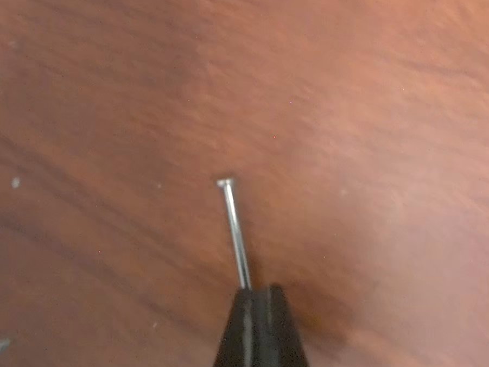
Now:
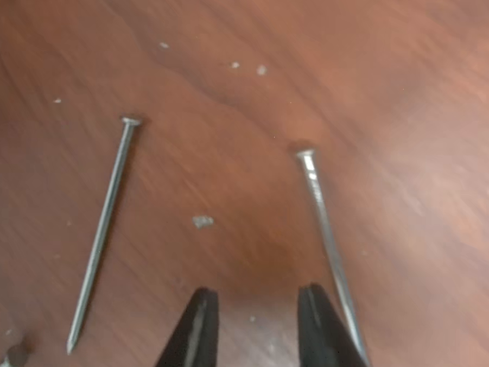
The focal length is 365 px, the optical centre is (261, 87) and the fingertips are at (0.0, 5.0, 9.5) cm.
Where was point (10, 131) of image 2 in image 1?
out of view
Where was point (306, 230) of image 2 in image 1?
[98, 323]
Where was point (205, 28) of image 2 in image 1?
out of view
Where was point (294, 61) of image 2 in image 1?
[42, 164]
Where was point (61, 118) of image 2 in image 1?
out of view
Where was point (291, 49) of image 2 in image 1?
[36, 154]
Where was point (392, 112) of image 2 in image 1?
[140, 183]
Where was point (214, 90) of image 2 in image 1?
out of view
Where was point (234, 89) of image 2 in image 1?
out of view
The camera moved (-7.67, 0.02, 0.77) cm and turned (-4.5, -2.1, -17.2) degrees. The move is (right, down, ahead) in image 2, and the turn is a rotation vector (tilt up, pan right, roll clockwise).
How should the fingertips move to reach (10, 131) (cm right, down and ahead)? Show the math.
In image 1: out of view, so can't triangulate
Estimated depth ≈ 12.1 cm
Right of the camera ≈ -8.3 cm
Down from the camera ≈ 1.3 cm
Offset = (right, down, depth) - fingertips = (-8.3, 1.3, 12.1) - (0.0, 5.0, 9.5) = (-8.3, -3.7, 2.6) cm
Between the fingers? no
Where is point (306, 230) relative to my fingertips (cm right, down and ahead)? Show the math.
In image 1: (98, 323)
Lens distortion: small
With the camera's turn undone = (98, 323) rotated by (4.5, 2.1, 17.2) degrees = (65, 229)
Disparity in x = 65 - 306 = -241 px
Pixels from centre = 65 - 261 = -196 px
Depth = (focal length · move right - pixels from centre · move ahead) / disparity = (365 · (-7.67) - (-196) · 0.77) / (-241) = (-2799.55 - (-150.92)) / (-241) = -2648.63 / (-241) = 11.0 cm
Right of the camera ≈ 1.4 cm
Down from the camera ≈ 4.0 cm
Offset = (right, down, depth) - fingertips = (1.4, 4.0, 11.0) - (0.0, 5.0, 9.5) = (1.4, -1.0, 1.5) cm
Between the fingers? no
